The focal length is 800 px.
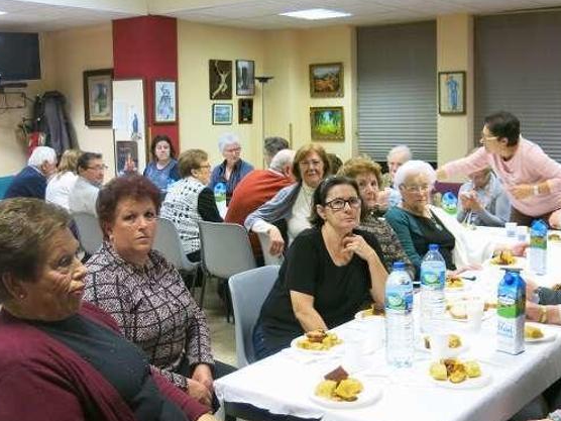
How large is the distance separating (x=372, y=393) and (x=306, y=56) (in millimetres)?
8057

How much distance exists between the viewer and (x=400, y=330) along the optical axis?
8.06 ft

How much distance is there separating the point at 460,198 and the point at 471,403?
329cm

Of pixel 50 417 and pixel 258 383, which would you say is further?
pixel 258 383

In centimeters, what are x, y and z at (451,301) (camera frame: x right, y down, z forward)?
(66, 35, 302)

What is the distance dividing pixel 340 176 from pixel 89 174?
128 inches

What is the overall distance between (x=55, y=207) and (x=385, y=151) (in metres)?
7.68

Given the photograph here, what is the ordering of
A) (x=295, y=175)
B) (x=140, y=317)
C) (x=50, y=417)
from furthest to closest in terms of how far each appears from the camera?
(x=295, y=175) → (x=140, y=317) → (x=50, y=417)

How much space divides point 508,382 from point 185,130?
278 inches

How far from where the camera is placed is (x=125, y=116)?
8.77 metres

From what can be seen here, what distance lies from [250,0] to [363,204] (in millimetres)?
4554

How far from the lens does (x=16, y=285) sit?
1822mm

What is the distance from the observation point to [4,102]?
31.6ft

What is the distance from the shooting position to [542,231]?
3.75 meters

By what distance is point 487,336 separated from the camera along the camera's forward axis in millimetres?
2680

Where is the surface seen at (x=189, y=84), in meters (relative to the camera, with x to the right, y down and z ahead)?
(-1.01, -1.40, 8.94)

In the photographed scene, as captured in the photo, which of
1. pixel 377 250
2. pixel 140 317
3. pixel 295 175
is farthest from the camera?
pixel 295 175

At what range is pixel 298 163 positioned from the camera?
473 cm

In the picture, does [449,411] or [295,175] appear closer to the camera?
[449,411]

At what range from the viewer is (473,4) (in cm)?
773

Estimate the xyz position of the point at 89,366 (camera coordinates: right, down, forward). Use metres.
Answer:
(-0.43, 0.35, 1.82)

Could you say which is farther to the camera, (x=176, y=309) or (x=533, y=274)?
(x=533, y=274)

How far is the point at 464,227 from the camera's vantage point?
15.9 feet
